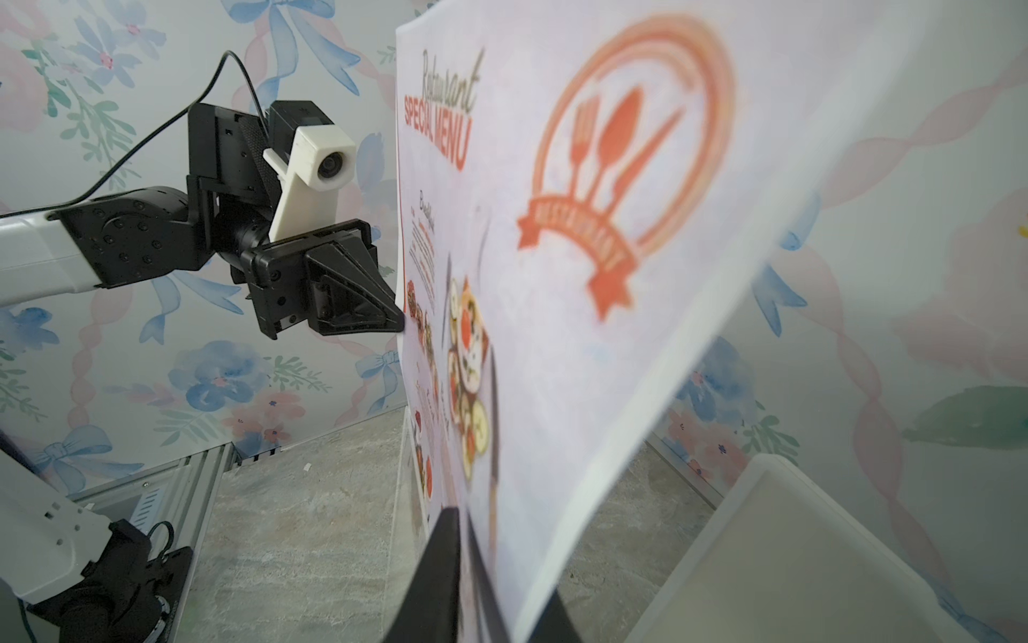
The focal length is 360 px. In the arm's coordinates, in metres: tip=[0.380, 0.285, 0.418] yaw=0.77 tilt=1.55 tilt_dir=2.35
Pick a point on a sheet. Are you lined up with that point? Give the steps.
Sheet: at (612, 279)
Where the gripper would land if lowered vertically: (494, 527)
Offset right in the image: about 0.022 m
Offset up in the image: about -0.013 m, after correcting for the viewing angle (in raw pixels, the point is above the landing spot)
Image right, in the arm's axes = (cos(yaw), sin(yaw)) = (cos(0.77), sin(0.77)) = (0.718, 0.696)
Image up, in the arm's axes = (-sin(yaw), cos(yaw)) = (-0.696, 0.718)
Move = offset right * image right + offset up * image up = 0.022 * (0.718, 0.696) + (-0.013) * (-0.696, 0.718) = (0.025, 0.006) m
Goal = tip + move = (0.380, 0.285) + (0.025, 0.006) = (0.405, 0.291) m
Length of the move = sqrt(0.025^2 + 0.006^2) = 0.026 m
Lined up (within 0.02 m)? 0.026 >= 0.02, so no
